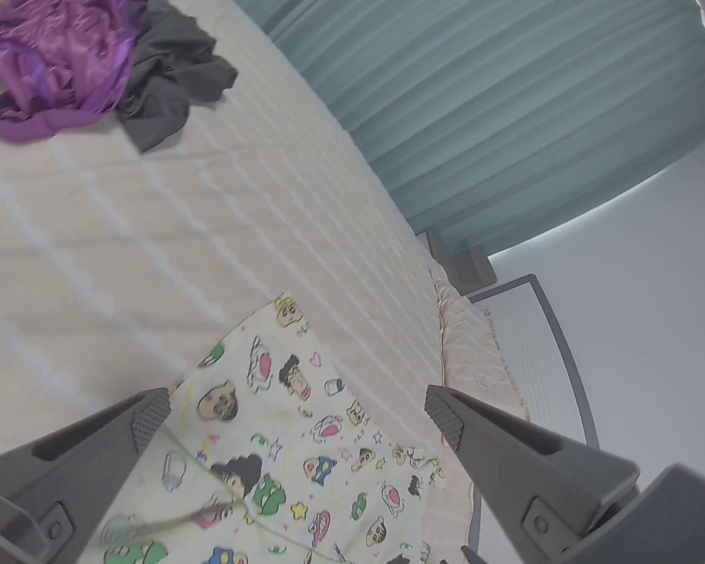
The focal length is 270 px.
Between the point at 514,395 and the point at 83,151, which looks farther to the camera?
the point at 514,395

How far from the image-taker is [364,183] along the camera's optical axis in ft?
3.080

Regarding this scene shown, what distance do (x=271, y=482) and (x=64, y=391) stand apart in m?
0.223

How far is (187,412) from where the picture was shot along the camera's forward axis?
0.205 meters

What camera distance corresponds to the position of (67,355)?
0.134m

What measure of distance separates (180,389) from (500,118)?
158.8 centimetres

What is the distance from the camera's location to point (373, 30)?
0.955 metres

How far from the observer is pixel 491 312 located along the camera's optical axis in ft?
4.465

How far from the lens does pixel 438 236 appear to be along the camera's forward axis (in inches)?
67.53

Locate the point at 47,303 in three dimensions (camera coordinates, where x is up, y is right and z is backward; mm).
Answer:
(-24, -230, -128)

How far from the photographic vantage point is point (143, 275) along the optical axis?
0.693 feet

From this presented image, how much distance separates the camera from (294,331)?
1.194ft

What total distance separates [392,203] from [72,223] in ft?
3.732

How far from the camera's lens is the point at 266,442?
0.859 feet

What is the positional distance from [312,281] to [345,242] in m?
0.190

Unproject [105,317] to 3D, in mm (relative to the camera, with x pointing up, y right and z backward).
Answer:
(-35, -203, -170)

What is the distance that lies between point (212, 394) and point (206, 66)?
0.448m

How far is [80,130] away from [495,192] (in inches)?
67.92

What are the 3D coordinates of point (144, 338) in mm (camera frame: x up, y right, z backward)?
(-55, -180, -195)

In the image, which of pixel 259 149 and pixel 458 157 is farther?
pixel 458 157

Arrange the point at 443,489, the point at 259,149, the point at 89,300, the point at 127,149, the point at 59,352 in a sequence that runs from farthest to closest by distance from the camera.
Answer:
the point at 443,489 > the point at 259,149 > the point at 127,149 > the point at 89,300 > the point at 59,352

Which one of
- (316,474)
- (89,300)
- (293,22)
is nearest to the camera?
(89,300)

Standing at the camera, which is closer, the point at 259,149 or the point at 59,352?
the point at 59,352
